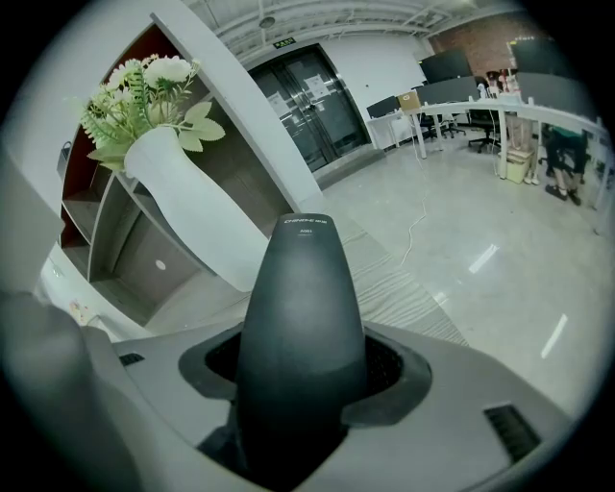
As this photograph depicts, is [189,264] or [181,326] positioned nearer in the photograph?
[181,326]

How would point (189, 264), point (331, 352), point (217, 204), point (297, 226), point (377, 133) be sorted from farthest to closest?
point (377, 133) → point (189, 264) → point (217, 204) → point (297, 226) → point (331, 352)

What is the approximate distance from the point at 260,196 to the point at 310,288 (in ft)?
1.105

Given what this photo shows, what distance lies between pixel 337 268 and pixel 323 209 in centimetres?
20.1

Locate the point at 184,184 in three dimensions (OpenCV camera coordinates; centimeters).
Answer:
(-13.2, -6.9, 12.4)

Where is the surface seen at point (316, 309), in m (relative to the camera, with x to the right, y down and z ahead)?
(0.006, 0.036, 0.080)

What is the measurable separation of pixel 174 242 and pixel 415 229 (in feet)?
4.575

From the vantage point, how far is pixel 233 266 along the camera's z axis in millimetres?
174

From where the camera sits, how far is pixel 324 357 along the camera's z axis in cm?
6.1

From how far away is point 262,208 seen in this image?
0.376 meters

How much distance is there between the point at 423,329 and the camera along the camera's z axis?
0.249 feet

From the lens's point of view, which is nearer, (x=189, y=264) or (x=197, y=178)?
(x=197, y=178)

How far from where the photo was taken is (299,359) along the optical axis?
61mm

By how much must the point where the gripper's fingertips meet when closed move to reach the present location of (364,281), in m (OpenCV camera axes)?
(0.063, -0.022, 0.022)

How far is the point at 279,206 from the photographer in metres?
0.381

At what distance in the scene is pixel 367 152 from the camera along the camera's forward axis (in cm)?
237.8

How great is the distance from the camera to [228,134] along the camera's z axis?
0.261m

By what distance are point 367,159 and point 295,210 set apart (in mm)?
2802

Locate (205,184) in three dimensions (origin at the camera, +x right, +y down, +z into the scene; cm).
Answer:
(-11.7, -7.3, 14.1)

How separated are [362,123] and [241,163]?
3.137m

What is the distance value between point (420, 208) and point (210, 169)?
5.056 ft

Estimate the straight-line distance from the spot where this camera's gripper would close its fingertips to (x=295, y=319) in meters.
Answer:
0.034

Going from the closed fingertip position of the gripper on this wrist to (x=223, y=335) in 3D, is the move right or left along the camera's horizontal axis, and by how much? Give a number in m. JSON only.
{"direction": "left", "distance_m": 0.039}

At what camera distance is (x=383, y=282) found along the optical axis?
0.117 metres

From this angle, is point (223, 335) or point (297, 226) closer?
point (223, 335)

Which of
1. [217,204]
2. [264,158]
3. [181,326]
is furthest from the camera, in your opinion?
[181,326]

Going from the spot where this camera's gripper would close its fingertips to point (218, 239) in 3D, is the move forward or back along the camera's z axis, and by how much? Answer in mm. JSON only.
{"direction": "forward", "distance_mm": 50}
